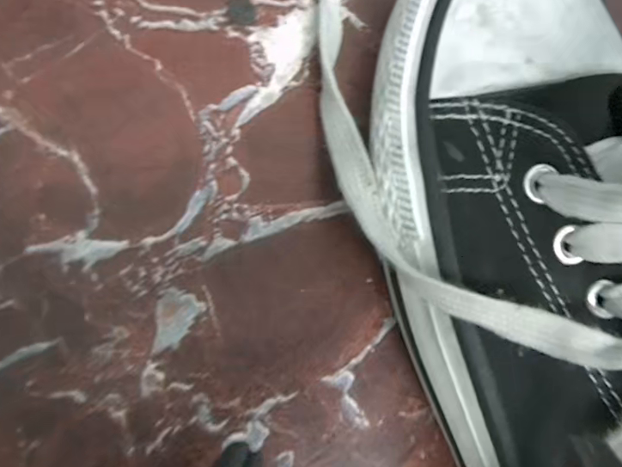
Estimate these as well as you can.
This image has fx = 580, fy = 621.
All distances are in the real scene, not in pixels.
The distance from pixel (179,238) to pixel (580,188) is 10.2cm.
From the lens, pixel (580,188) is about 14.0cm away.
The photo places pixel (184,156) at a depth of 15.4cm.
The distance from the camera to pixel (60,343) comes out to 14.1cm.
